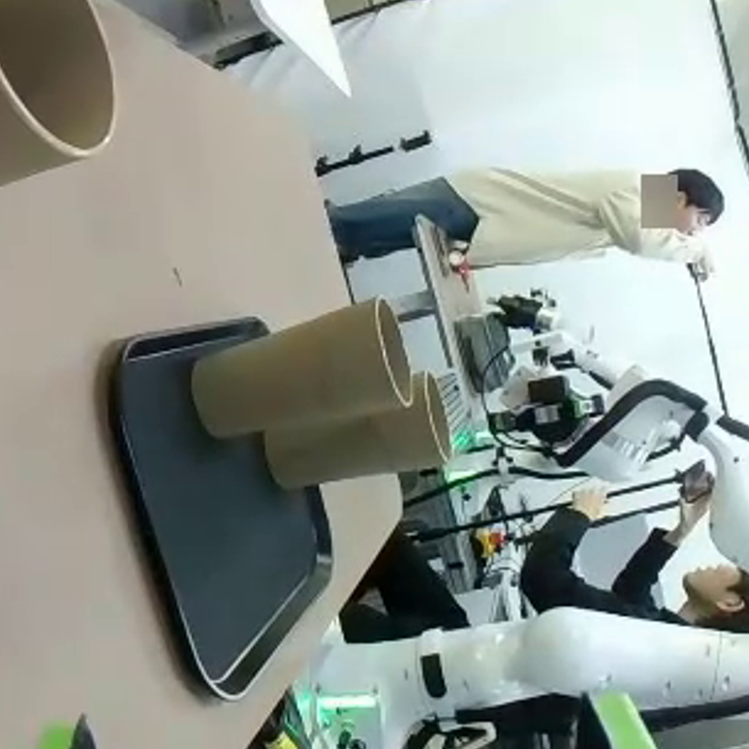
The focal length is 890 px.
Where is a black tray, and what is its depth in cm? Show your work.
Location: (241, 546)
Endpoints: (171, 331), (274, 649)
Size in pixels = √((274 - 171)² + (649 - 331)²) = 334 px
True size ≈ 26.1 cm
Distance = focal length · true size / size in pixels = 890 · 26.1 / 334 = 69.5 cm
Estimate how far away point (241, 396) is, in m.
0.656
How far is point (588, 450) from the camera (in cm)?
114.9
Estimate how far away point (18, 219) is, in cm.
49.7
